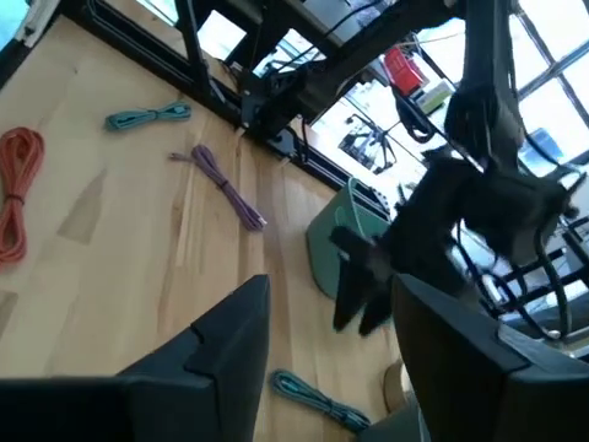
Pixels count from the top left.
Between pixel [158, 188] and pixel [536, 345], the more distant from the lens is pixel [158, 188].
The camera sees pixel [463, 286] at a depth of 37 centimeters.
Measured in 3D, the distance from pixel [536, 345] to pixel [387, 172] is 379 centimeters.
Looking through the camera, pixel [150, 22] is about 69 centimeters away.
